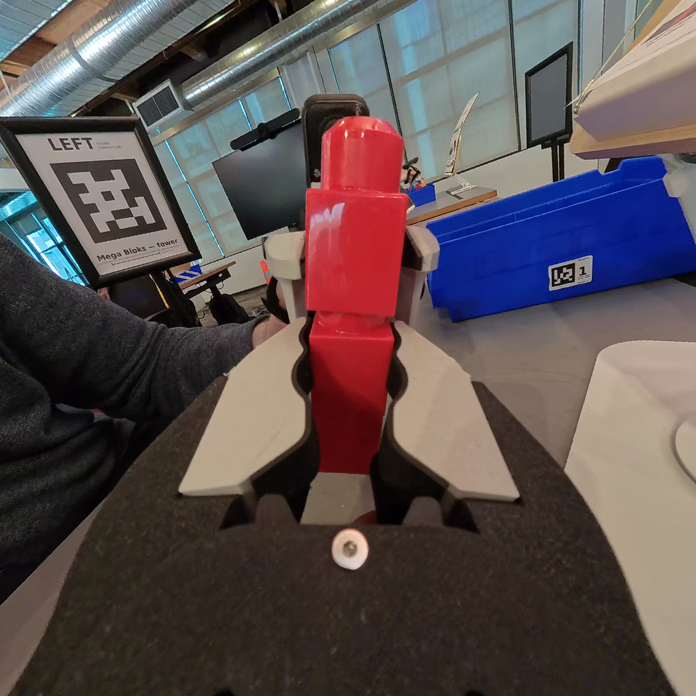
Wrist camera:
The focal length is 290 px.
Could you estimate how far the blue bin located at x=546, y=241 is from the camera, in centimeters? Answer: 30.4 centimeters, roughly.
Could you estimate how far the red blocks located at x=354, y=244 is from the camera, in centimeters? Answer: 9.5 centimeters, roughly.
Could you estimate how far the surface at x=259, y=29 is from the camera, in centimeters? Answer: 361.1 centimeters, roughly.
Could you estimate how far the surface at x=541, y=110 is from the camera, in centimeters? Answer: 137.3 centimeters, roughly.
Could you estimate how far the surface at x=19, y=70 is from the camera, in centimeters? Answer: 310.9 centimeters, roughly.
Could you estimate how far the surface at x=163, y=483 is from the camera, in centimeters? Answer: 6.2 centimeters, roughly.
